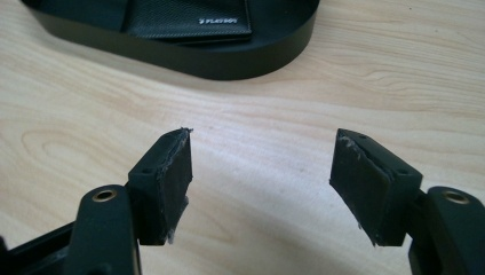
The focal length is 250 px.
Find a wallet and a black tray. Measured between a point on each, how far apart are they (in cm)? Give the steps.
Wallet: at (177, 21), depth ≈ 21.2 cm
Black tray: at (228, 60), depth ≈ 17.9 cm
Difference across the image ≈ 6.3 cm
Depth difference = 21.2 − 17.9 = 3.3 cm
Straight-line distance = √(difference across the image² + depth difference²) = √(6.3² + 3.3²) = 7.1 cm
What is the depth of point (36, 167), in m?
0.17
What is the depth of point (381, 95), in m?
0.18
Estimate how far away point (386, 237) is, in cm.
7.4
